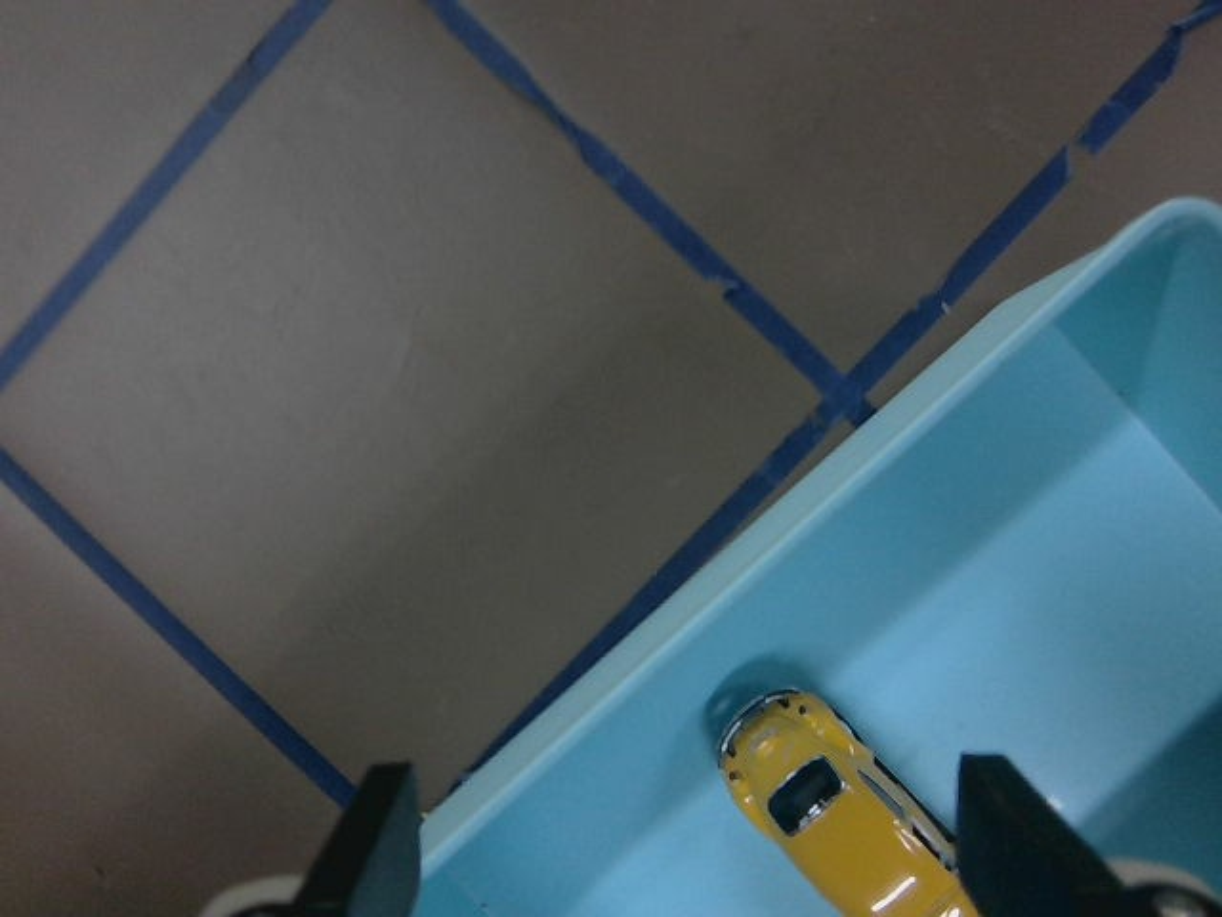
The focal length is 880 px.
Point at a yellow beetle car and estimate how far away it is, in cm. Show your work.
Position in the image: (799, 772)
Edges: (800, 868), (895, 780)
Apparent size = √((895 − 800)² + (868 − 780)²) = 129 px
Physical size ≈ 4.6 cm
Depth = focal length × physical size ÷ apparent size = 880 × 4.6 ÷ 129 = 31.4 cm
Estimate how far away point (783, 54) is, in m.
0.312
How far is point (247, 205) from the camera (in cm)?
33.0
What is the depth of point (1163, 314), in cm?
25.7
